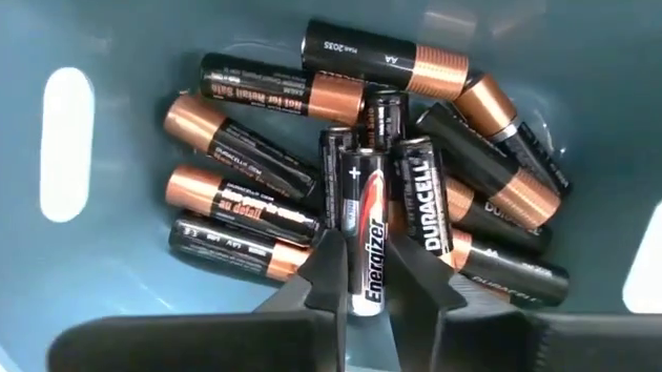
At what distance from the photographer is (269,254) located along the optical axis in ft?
0.377

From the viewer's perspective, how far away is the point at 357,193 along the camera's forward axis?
0.306 ft

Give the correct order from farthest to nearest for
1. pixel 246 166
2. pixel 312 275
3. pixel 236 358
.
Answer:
pixel 246 166 → pixel 312 275 → pixel 236 358

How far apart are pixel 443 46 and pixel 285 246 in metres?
0.083

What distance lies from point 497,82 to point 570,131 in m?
0.034

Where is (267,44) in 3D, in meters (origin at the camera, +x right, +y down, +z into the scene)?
(-0.020, -0.045, 0.110)

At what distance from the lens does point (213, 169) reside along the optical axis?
0.117m

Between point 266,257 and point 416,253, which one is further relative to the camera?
point 266,257

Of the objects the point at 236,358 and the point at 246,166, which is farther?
the point at 246,166

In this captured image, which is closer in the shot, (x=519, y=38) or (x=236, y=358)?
(x=236, y=358)

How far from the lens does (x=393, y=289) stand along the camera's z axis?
0.283 feet

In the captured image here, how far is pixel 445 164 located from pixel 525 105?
1.61 inches

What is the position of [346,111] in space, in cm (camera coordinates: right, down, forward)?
(0.5, -2.2, 10.2)

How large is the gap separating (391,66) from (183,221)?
8.3cm

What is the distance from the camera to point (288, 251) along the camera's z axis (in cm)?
11.6

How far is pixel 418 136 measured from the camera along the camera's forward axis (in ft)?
0.330

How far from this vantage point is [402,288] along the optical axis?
79mm

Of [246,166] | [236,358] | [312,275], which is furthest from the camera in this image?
[246,166]

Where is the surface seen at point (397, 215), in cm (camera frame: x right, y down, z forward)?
(2.0, 0.9, 10.3)

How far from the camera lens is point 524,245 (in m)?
0.122

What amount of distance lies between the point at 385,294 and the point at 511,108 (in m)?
0.075

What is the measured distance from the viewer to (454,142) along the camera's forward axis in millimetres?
105
